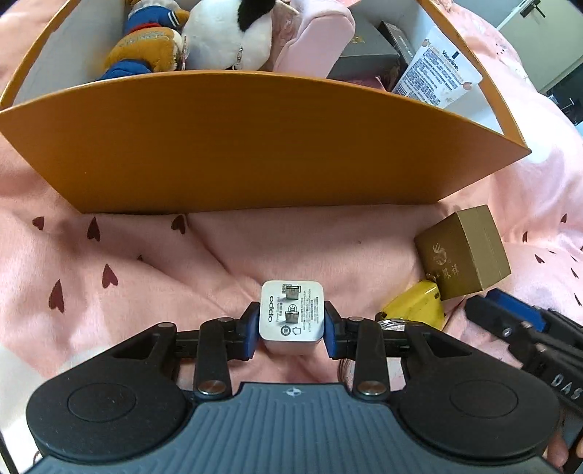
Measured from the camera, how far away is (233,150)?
0.108m

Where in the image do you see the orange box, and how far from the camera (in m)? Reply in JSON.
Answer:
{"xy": [254, 146], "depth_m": 0.108}

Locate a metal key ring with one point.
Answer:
(392, 323)

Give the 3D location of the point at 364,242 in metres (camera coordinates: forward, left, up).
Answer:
(0.195, -0.053, 0.002)

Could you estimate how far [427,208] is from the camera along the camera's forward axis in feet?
0.738

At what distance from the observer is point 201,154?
106 millimetres

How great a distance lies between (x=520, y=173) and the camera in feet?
0.768

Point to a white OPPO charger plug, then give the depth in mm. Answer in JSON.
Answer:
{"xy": [291, 313], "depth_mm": 131}

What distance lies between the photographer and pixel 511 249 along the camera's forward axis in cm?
20.8

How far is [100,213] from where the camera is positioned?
139mm

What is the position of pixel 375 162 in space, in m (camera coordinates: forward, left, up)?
(0.137, -0.044, 0.044)

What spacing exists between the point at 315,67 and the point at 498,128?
0.152 meters

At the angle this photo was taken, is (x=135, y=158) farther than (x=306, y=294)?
No

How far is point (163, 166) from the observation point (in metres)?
0.108

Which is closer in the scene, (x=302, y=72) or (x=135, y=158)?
(x=135, y=158)

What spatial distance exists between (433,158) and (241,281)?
14.2cm

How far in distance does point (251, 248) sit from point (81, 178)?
113mm

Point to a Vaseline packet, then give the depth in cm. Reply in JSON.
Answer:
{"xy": [437, 69], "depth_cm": 16.6}

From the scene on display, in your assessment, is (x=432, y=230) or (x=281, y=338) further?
(x=432, y=230)

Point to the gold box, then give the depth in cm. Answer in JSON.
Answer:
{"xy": [464, 251], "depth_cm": 16.3}

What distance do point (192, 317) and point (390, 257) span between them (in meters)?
0.146

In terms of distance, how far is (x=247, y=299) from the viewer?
0.172 m
